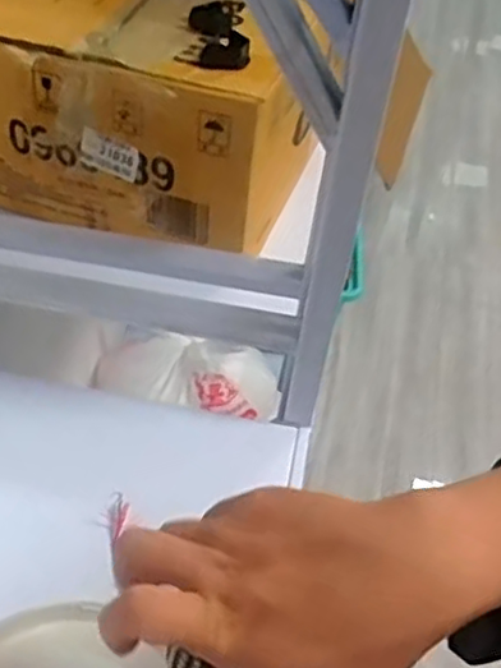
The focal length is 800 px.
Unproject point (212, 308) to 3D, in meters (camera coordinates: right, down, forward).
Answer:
(-0.033, -0.021, 0.674)

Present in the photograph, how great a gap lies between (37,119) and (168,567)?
1.760ft

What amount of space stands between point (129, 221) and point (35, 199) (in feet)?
0.37

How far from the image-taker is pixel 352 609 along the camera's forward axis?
324 mm

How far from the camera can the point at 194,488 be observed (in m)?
0.68

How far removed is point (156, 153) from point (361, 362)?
128.2 centimetres

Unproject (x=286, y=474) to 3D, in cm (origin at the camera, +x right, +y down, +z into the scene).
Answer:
(3.0, 12.2, 68.8)

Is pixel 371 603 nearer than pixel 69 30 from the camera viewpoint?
Yes

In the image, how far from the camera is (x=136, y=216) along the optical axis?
798 mm

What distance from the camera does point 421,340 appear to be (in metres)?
2.11

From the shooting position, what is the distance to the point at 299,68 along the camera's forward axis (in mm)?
476

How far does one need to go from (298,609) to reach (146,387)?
47.92 inches

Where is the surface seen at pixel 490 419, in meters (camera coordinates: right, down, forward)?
(0.589, 0.217, 2.059)

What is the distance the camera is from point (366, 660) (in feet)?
1.05

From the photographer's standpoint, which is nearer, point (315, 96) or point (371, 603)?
point (371, 603)

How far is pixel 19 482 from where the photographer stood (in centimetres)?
65.5

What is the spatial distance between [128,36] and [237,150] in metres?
0.16

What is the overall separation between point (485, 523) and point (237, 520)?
10.5 cm

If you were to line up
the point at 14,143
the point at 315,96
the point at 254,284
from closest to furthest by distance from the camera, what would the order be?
1. the point at 315,96
2. the point at 254,284
3. the point at 14,143

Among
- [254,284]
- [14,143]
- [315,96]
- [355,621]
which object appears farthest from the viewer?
[14,143]

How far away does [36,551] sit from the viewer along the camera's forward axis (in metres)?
0.63

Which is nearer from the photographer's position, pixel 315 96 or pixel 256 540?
pixel 256 540

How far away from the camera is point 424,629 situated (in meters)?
0.32
